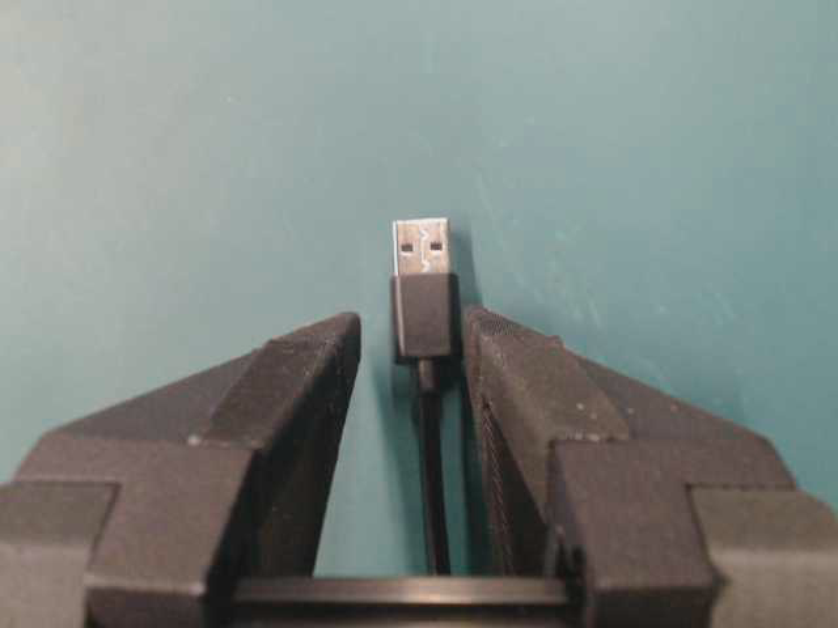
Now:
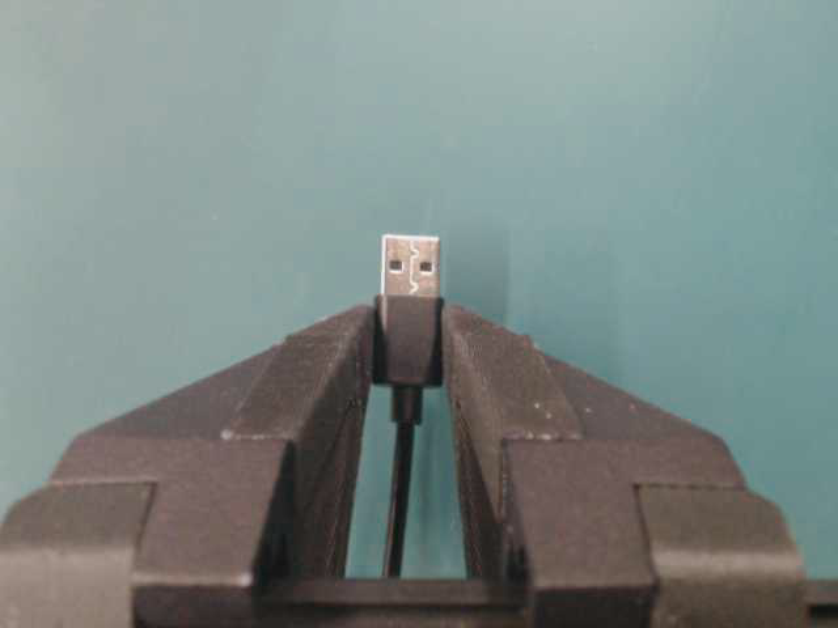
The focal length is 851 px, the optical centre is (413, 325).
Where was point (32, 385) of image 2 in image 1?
[103, 259]
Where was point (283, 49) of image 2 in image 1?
out of view
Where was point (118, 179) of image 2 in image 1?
[160, 78]
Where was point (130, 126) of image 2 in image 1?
[165, 36]
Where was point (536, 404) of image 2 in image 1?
on the gripper
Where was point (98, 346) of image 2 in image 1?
[158, 213]
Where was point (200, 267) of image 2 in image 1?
[238, 127]
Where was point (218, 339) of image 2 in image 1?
[261, 181]
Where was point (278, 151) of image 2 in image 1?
[293, 20]
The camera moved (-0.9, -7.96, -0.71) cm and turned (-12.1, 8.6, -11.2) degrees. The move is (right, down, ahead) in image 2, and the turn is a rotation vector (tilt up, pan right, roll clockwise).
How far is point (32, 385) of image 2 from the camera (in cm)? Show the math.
Same point in image 1: (103, 259)
Lens distortion: small
With the camera's turn undone = (103, 259) rotated by (12.1, -8.6, 11.2) degrees = (-31, -20)
Shift in y = -20 − 385 = -405 px
Pixels from centre = -20 − 325 = -345 px
Depth = (focal length × move down − pixels from centre × move ahead) / shift = (851 × (-7.96) − (-345) × (-0.71)) / (-405) = (-6773.96 − 244.95) / (-405) = -7018.91 / (-405) = 17.3 cm
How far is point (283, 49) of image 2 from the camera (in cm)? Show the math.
Same point in image 1: out of view, so can't triangulate
Depth ≈ 18.2 cm
